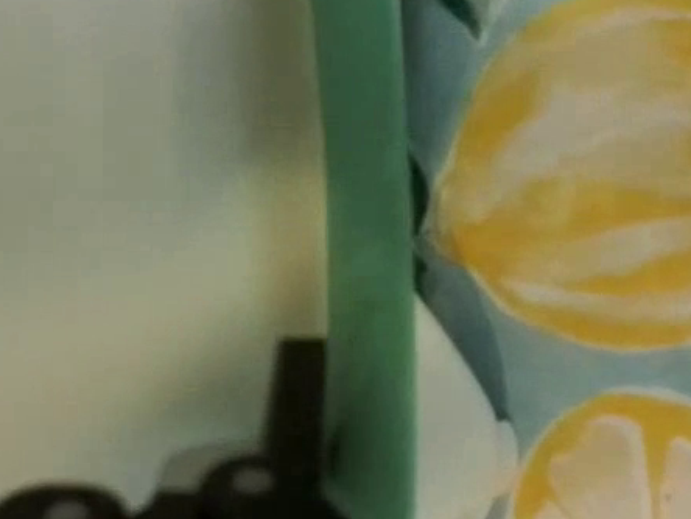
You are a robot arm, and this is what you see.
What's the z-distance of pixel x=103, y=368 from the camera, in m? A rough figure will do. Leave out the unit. 0.16
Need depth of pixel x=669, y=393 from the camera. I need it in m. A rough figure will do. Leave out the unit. 0.22
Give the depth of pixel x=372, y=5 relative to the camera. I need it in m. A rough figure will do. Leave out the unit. 0.16
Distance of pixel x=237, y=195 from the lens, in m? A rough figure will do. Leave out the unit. 0.17
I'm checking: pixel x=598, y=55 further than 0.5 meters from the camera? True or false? False.
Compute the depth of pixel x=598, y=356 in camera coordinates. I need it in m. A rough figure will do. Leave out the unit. 0.22
